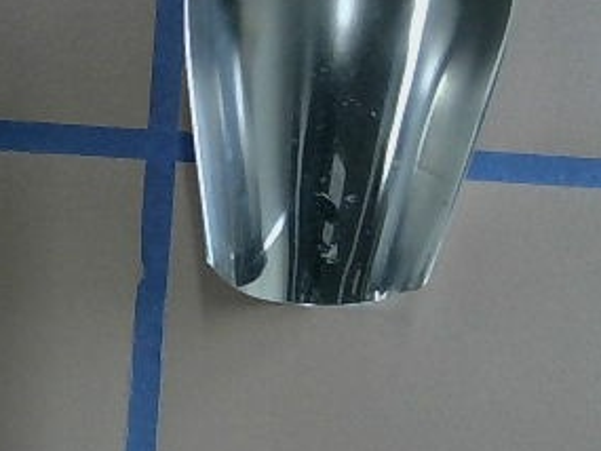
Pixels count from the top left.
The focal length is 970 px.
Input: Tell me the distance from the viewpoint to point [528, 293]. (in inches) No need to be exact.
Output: 13 in
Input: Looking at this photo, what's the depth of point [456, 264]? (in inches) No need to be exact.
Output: 13 in
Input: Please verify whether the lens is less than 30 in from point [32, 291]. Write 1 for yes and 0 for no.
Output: 1
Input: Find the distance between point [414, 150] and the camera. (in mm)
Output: 299 mm
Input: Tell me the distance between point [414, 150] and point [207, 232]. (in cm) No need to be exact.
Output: 7 cm
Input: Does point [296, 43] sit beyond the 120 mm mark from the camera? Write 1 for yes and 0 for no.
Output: 1
